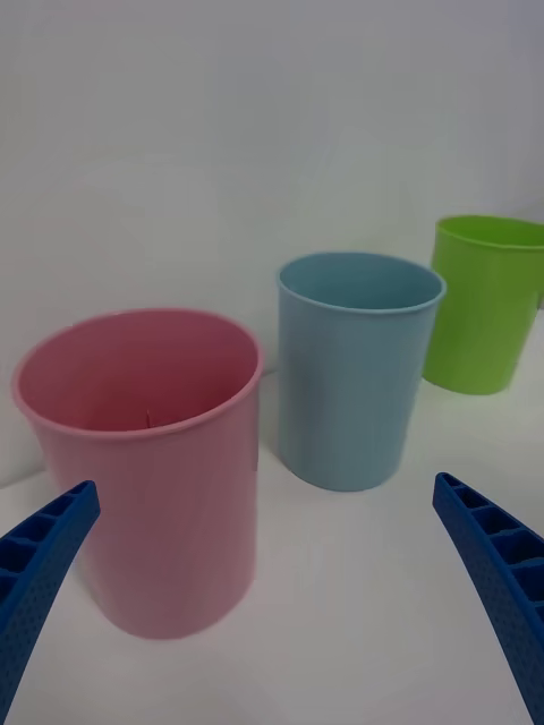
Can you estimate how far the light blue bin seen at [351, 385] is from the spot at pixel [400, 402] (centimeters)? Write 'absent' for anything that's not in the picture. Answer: It's about 6.3 centimeters.
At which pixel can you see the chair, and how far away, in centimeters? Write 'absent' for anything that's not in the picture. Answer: absent
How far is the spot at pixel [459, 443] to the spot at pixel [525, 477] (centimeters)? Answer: About 8.2 centimeters, straight-line.
